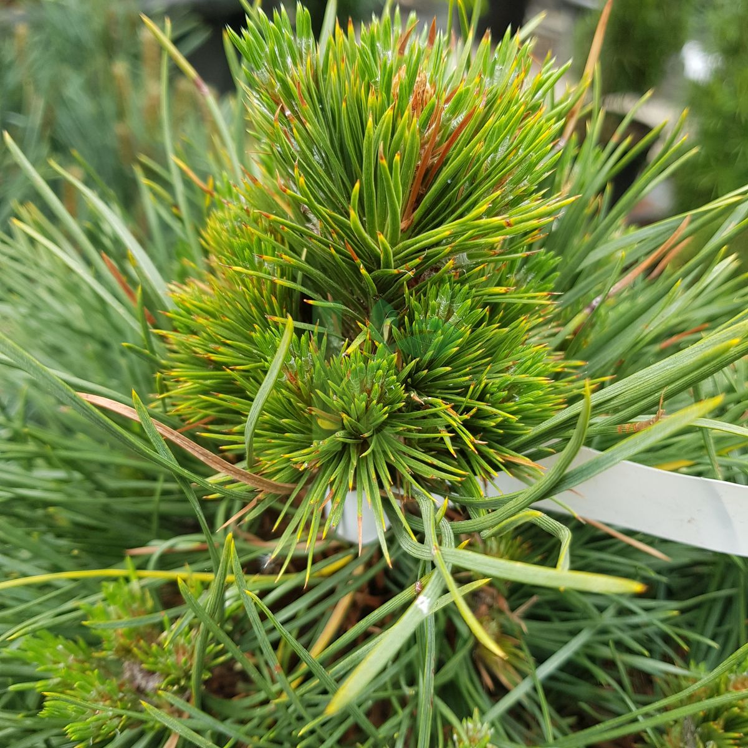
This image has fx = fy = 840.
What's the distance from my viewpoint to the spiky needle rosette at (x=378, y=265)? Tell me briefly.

Maybe 7.6 inches.

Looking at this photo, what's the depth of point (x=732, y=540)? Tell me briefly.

That's 7.8 inches.

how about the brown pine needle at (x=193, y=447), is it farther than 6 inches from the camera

Yes

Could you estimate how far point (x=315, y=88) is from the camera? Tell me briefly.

Close to 7.4 inches.

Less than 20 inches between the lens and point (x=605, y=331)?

Yes

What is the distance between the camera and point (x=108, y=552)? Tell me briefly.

9.4 inches from the camera.

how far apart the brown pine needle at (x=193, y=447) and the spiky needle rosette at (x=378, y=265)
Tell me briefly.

That's roughly 2.3 inches.

